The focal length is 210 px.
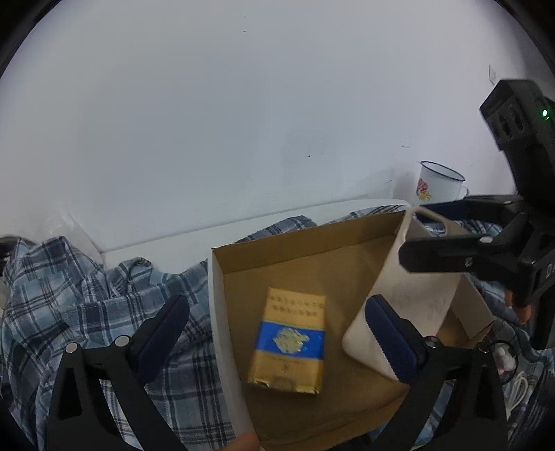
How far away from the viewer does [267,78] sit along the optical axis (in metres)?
0.24

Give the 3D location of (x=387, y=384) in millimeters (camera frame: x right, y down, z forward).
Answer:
(88, 122, 123)

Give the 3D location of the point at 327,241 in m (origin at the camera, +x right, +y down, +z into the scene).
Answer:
(0.054, 0.008, 0.230)

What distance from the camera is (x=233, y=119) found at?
0.26 meters

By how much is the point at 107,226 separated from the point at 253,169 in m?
0.26

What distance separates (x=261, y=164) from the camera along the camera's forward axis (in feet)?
1.02

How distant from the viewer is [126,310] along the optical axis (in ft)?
0.53

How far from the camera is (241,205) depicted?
1.114 ft

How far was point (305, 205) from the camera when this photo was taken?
1.266 ft

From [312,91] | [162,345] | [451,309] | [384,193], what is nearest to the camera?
[162,345]

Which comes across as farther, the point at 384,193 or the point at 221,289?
the point at 384,193

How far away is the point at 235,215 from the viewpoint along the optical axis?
0.35 m

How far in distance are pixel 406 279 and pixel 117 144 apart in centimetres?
37.2

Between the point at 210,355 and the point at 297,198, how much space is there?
0.29m

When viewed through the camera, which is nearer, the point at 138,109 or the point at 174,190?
the point at 138,109

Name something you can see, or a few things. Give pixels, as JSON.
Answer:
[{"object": "plaid shirt", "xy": [87, 295]}]

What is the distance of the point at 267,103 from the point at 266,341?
0.29m

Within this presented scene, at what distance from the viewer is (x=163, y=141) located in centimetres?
23.8
